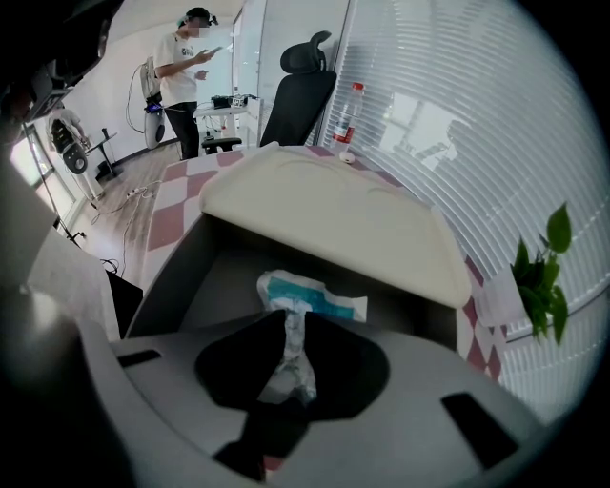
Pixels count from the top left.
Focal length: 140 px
Say the depth of the spot at (251, 303). A rough figure will do.
0.12 m.

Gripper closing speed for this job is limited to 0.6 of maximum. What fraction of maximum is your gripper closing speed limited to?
0.6 of maximum

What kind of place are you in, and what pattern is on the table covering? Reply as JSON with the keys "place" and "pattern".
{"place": "indoor room that looks like an office or lab", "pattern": "checkered"}

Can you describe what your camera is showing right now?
A gripper holds a crumpled white and teal packet over an open dark box with a cream lid, with a chair, a bottle, a plant and a standing person around it.

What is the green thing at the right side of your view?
It is a leafy green plant in a white pot.

camera to the open dark box at pixel (205, 277) distance pls
A rough figure will do.
0.13 m.

